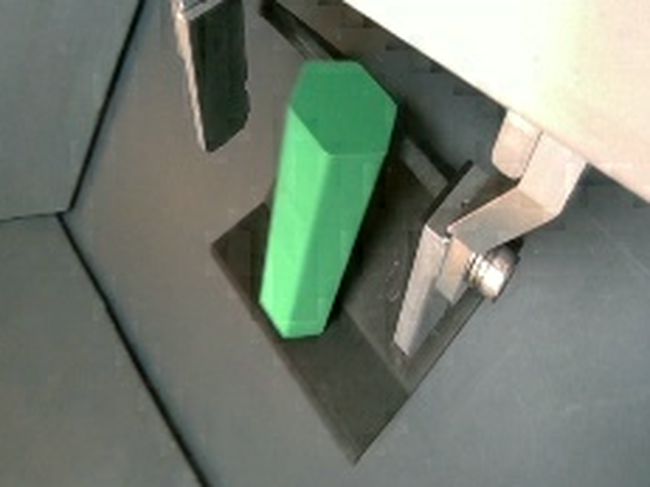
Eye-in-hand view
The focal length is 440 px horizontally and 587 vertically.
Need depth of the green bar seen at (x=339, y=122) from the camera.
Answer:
15.2 cm or so.
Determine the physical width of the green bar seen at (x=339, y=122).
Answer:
3.6 cm or so.
